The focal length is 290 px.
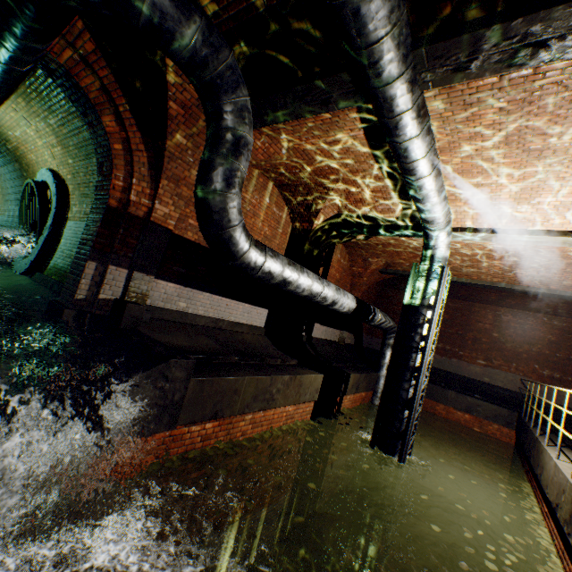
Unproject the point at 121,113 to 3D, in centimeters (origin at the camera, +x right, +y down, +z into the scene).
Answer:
(-279, -293, 484)

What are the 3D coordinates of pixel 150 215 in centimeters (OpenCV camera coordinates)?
(-258, -134, 545)

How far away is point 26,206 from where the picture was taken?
9.35 m

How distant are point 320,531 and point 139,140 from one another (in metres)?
10.9

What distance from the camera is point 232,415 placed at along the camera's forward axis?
5.01 m

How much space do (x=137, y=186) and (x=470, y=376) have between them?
16.2 meters

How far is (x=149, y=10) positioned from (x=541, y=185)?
6.43 meters

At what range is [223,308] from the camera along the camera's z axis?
752 centimetres

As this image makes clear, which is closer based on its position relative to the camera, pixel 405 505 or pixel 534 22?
pixel 534 22

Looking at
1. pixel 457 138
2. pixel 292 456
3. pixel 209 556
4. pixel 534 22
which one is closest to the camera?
pixel 534 22

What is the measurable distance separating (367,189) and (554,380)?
1294cm

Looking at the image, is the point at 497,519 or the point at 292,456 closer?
the point at 292,456

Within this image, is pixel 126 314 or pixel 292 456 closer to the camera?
pixel 126 314

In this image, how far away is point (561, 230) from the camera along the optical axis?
588 centimetres

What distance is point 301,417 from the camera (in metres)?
7.15

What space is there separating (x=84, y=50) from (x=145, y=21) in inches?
93.6

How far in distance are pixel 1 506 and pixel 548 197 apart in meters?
8.86

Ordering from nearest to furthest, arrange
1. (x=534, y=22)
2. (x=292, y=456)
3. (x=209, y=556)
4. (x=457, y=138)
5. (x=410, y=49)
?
(x=534, y=22) → (x=410, y=49) → (x=457, y=138) → (x=209, y=556) → (x=292, y=456)

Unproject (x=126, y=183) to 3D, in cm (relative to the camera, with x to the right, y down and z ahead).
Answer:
(-290, -186, 520)

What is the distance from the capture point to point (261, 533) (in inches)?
257

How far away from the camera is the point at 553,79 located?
318 cm

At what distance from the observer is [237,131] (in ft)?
12.0

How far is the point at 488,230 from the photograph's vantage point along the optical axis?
6.61 meters
